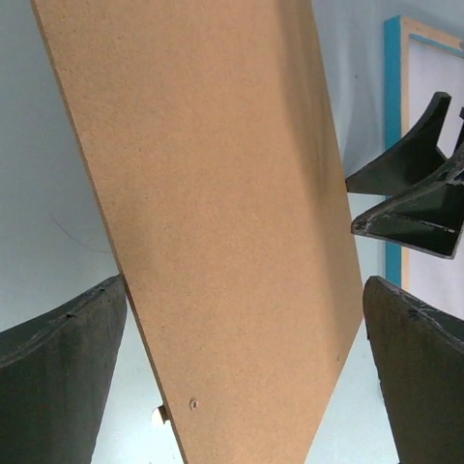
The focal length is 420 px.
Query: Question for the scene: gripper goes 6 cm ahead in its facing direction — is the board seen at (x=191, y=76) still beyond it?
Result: Yes
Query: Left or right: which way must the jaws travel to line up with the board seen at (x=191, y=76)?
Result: Left, that's it.
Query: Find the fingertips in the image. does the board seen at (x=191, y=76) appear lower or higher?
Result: The board seen at (x=191, y=76) is higher in the image.
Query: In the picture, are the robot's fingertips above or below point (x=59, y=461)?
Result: In the picture, the robot's fingertips are above point (x=59, y=461).
